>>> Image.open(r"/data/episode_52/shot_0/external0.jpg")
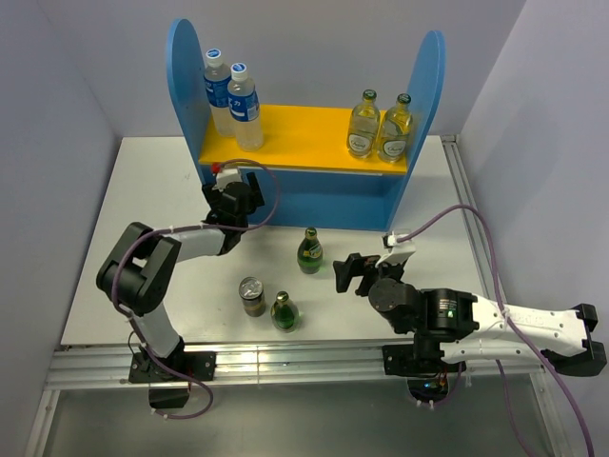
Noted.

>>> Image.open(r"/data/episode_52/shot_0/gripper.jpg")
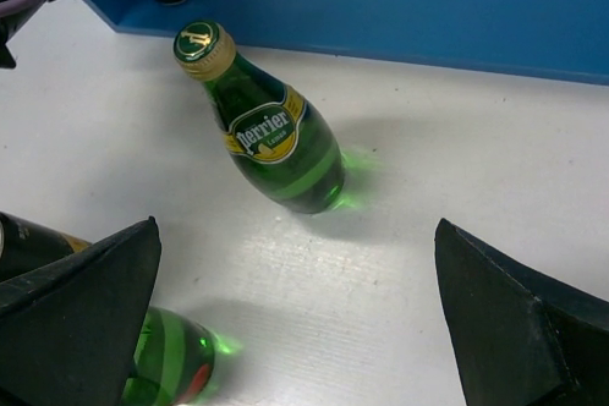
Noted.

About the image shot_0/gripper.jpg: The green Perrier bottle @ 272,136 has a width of 5 centimeters.
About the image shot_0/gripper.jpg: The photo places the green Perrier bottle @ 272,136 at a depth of 28 centimeters.
